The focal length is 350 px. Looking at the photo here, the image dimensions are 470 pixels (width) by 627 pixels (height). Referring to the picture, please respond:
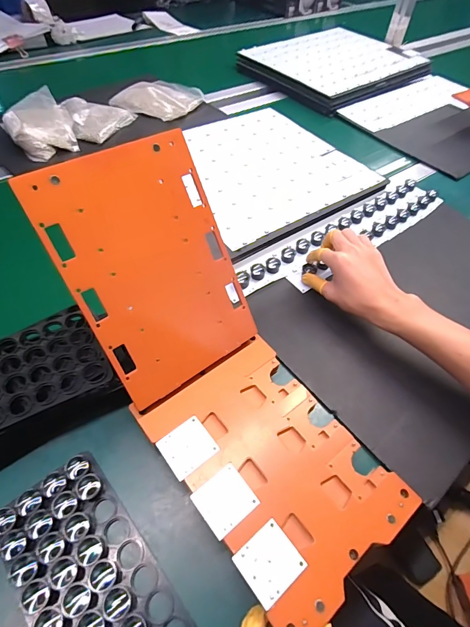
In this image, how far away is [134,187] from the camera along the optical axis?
32.7 centimetres

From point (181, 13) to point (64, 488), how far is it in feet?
8.724

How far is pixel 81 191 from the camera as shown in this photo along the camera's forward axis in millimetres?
301

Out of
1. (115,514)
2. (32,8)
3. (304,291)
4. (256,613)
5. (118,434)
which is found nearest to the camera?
(256,613)

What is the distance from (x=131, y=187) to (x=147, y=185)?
0.015m

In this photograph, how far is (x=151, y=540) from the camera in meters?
0.326

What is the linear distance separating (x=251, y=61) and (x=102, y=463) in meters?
1.044

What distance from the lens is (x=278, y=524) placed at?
1.026ft

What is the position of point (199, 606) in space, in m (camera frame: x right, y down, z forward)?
(-0.030, 0.254, 0.305)

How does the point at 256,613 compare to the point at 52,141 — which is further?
the point at 52,141

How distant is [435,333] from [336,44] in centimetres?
106.1

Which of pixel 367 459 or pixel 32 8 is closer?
pixel 367 459

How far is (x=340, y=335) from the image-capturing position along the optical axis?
0.482m

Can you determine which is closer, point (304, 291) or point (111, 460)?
point (111, 460)

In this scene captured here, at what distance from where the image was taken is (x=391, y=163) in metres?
0.788

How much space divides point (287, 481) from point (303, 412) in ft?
0.236

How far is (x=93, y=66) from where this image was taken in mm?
1085

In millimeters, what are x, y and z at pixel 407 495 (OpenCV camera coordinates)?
(163, 172, 333)

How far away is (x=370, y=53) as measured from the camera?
103.0cm

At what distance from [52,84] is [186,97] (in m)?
0.522

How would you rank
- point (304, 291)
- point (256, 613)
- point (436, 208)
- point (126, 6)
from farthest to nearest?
point (126, 6) → point (436, 208) → point (304, 291) → point (256, 613)

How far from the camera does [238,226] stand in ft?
1.897

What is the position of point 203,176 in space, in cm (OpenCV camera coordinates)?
(-5.7, -24.8, 63.8)
